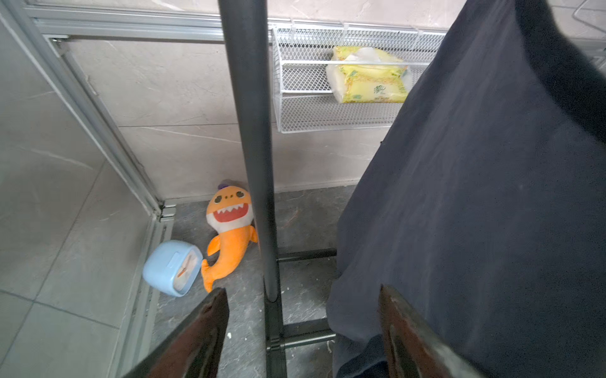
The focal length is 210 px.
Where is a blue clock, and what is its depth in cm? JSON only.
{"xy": [172, 266], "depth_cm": 41.5}
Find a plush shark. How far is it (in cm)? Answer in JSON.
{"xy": [229, 229], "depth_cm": 50.3}
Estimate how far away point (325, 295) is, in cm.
49.5
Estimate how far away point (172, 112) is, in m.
0.453
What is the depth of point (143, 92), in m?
0.413
